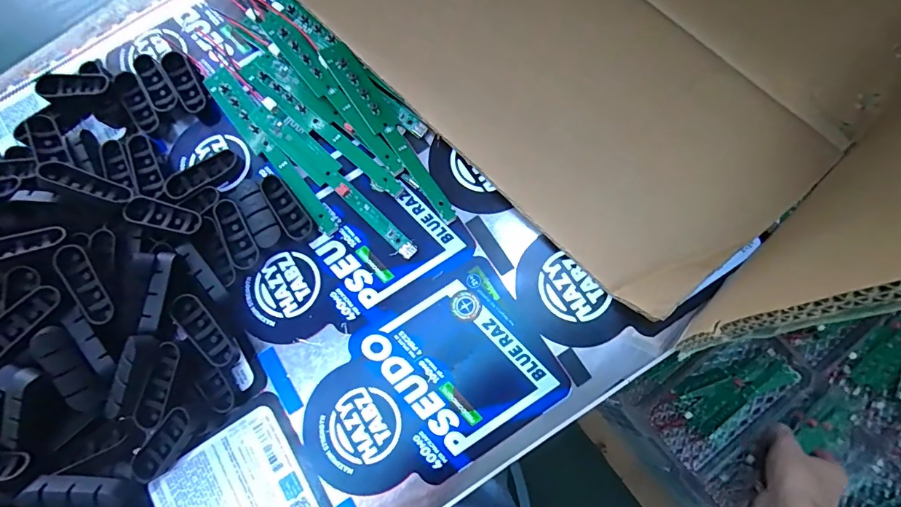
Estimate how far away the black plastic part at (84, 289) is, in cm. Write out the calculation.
Opposite edges: (62, 246), (106, 323)
True span ~ 4.9 cm
Apparent span = sqrt((106 - 62)**2 + (323 - 246)**2) = 89 px
Focal length ~ 450 px
Depth = focal length * true span / apparent span = 450 * 4.9 / 89 = 24.8 cm
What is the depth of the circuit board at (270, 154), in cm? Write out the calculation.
Opposite edges: (213, 73), (329, 234)
True span ~ 12.7 cm
Apparent span = sqrt((329 - 213)**2 + (234 - 73)**2) = 198 px
Depth = focal length * true span / apparent span = 450 * 12.7 / 198 = 28.9 cm
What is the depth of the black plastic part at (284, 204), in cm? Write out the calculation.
Opposite edges: (265, 176), (306, 238)
True span ~ 4.6 cm
Apparent span = sqrt((306 - 265)**2 + (238 - 176)**2) = 74 px
Depth = focal length * true span / apparent span = 450 * 4.6 / 74 = 28.0 cm
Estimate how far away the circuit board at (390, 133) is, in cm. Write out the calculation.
Opposite edges: (330, 46), (450, 221)
True span ~ 13.4 cm
Apparent span = sqrt((450 - 330)**2 + (221 - 46)**2) = 212 px
Depth = focal length * true span / apparent span = 450 * 13.4 / 212 = 28.4 cm
